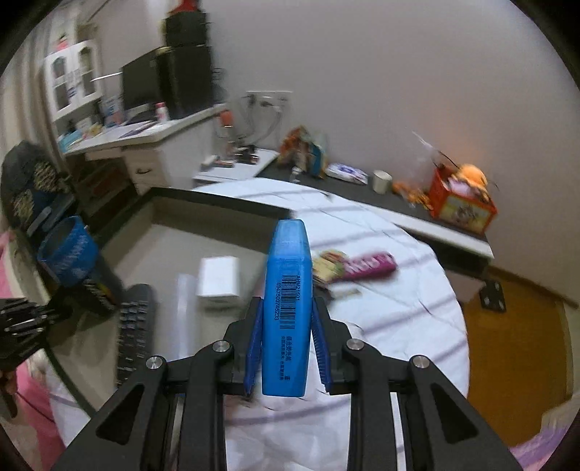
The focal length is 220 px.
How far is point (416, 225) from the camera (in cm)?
80.3
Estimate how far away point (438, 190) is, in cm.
81.5
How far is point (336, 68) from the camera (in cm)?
74.3
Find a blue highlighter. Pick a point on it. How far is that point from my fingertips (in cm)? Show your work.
Where the fingertips would meet: at (288, 309), depth ~ 12.9 cm
Blue highlighter: at (286, 308), depth ~ 10.9 cm
Ahead = object depth - fingertip depth = 10.9 - 12.9 = -2.0 cm
Right of the fingertips ~ -0.1 cm
Down from the fingertips ~ -0.6 cm
Straight-line distance = sqrt(ahead**2 + right**2 + down**2) = sqrt((-2.0)**2 + (-0.1)**2 + (-0.6)**2) = 2.1 cm
